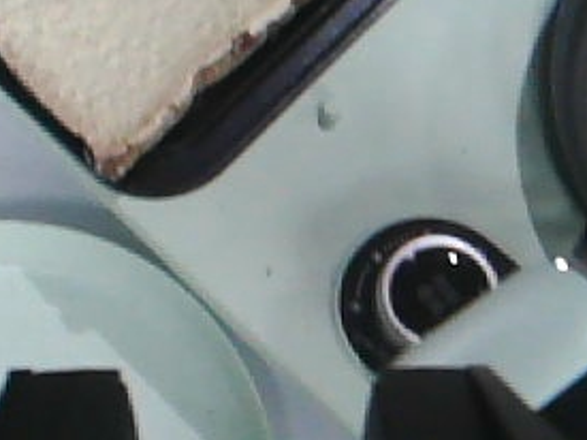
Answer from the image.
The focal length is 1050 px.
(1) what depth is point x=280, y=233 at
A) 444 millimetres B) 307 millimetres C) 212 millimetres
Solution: B) 307 millimetres
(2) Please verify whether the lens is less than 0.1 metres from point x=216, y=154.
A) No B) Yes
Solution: A) No
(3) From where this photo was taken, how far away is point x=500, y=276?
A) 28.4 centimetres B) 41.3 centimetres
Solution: A) 28.4 centimetres
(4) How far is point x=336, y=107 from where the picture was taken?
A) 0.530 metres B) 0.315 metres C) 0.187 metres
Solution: B) 0.315 metres
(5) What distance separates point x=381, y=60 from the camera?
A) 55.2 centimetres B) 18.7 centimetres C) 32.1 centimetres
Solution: C) 32.1 centimetres
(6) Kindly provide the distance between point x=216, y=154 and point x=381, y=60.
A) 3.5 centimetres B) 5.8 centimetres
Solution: B) 5.8 centimetres
